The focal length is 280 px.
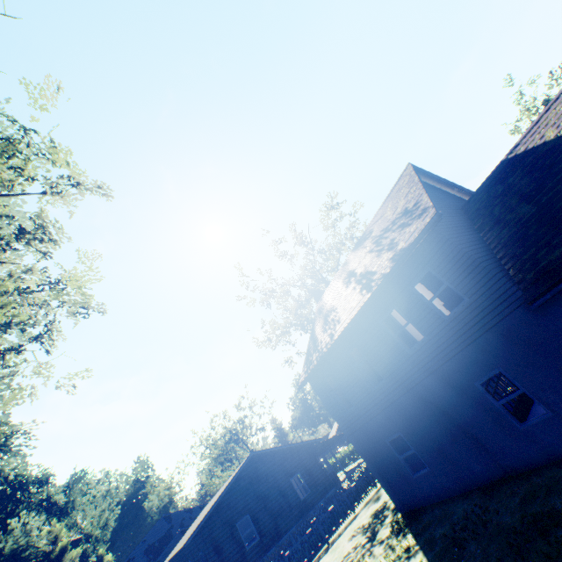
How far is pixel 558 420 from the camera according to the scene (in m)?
7.69

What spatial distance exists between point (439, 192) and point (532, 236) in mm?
6524

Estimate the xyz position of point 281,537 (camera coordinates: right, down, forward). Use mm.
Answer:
(31, 17896, 19578)

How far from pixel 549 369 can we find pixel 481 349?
1560 mm

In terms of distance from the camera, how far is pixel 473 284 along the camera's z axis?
869cm

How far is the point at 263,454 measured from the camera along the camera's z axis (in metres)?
23.1

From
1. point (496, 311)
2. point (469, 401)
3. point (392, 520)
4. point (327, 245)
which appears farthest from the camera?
point (327, 245)

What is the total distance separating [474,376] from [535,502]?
3.22 meters

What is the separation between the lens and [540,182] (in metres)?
9.06

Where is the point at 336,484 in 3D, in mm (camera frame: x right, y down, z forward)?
(4741, 17283, 23891)

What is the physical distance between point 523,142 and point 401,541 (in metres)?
15.5

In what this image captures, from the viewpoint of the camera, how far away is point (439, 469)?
10531mm

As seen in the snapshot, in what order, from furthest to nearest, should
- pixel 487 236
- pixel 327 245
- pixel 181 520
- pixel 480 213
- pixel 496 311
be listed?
pixel 181 520 → pixel 327 245 → pixel 480 213 → pixel 487 236 → pixel 496 311

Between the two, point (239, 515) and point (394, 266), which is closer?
point (394, 266)

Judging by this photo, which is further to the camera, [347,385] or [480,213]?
[347,385]

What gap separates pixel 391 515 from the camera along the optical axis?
1295 centimetres

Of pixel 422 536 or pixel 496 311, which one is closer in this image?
pixel 496 311

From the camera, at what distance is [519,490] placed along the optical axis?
7891 mm

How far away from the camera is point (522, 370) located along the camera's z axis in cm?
812

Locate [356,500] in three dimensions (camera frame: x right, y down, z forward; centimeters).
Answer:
(480, 1407, 1797)

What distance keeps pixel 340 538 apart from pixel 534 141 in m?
20.4

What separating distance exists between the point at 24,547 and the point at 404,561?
1922 inches

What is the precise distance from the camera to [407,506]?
11.9 m
